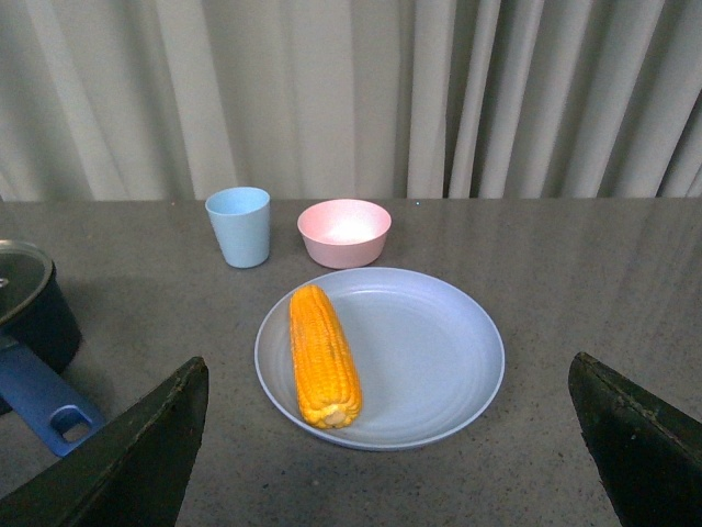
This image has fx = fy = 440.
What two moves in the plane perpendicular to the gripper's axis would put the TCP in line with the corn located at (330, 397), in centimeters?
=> left 2.4cm, down 17.9cm
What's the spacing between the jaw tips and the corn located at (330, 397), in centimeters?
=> roughly 24.1cm
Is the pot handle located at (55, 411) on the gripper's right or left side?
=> left
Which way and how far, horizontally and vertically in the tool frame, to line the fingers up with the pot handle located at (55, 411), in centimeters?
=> left 18.6cm, down 13.5cm
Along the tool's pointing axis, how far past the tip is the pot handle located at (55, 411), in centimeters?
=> roughly 10.6cm
